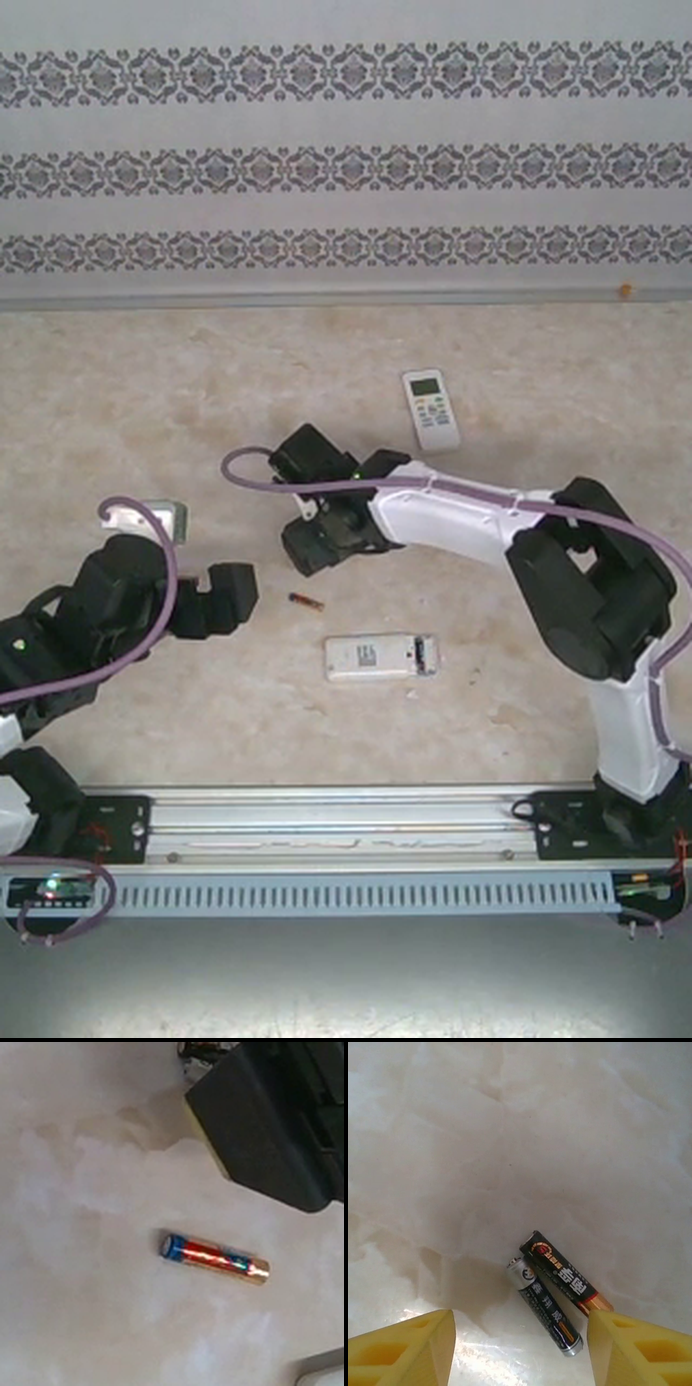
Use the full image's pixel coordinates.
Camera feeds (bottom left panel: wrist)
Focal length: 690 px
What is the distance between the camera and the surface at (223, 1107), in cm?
around 21.9 centimeters

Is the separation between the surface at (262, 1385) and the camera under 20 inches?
yes

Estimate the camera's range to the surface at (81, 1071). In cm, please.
around 27.6 centimeters

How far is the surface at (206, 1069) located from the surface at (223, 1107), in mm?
around 76 millimeters

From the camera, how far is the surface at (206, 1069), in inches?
around 11.4 inches

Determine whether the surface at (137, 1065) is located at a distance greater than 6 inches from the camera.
yes

